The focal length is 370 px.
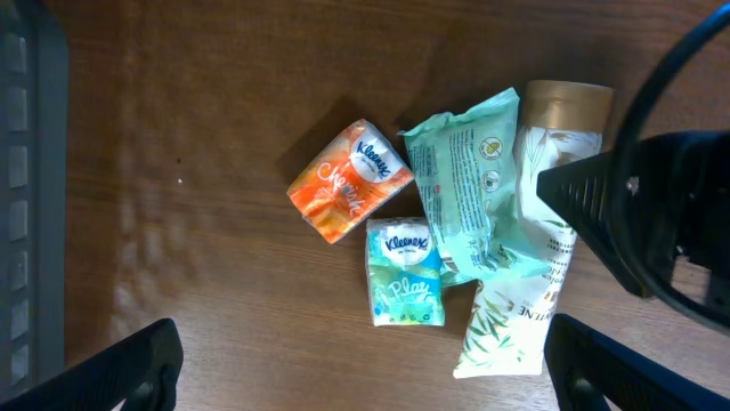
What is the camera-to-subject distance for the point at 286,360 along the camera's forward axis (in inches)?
12.16

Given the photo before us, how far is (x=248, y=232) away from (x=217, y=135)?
7.7 cm

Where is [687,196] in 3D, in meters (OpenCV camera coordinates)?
(0.117, -0.003, 0.134)

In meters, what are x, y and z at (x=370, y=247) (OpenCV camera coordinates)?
(0.003, 0.028, 0.258)

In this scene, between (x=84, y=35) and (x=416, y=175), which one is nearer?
(x=416, y=175)

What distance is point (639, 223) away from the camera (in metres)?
0.146

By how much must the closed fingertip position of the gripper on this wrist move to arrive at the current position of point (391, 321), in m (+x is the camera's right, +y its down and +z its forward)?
(0.019, 0.048, 0.168)

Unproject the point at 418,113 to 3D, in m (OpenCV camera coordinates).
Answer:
(0.037, -0.066, 0.264)

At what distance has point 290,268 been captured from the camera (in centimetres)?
29.3

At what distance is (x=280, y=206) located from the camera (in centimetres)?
28.4

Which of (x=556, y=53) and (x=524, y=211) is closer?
(x=524, y=211)

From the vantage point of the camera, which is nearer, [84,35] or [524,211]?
[524,211]

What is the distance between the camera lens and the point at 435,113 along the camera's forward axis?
10.34 inches

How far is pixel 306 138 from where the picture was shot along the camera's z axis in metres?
0.273

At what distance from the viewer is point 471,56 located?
0.255 meters

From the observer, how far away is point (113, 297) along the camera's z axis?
310 millimetres

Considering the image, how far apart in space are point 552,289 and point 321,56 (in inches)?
8.68

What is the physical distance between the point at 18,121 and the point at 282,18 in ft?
0.612

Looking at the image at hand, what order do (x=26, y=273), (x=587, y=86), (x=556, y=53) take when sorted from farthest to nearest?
(x=26, y=273), (x=556, y=53), (x=587, y=86)

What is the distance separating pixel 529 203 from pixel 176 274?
27.3 centimetres

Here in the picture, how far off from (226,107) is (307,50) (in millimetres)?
73

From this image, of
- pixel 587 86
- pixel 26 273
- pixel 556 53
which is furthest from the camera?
pixel 26 273

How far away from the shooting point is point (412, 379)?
304 millimetres

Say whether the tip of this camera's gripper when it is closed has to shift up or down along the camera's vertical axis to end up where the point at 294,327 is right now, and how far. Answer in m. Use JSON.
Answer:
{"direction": "down", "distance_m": 0.065}

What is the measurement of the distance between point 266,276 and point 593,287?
253 mm

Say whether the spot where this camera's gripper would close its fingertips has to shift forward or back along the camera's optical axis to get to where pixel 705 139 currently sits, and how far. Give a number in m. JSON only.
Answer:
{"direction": "forward", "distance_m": 0.033}

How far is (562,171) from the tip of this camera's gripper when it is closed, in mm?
148
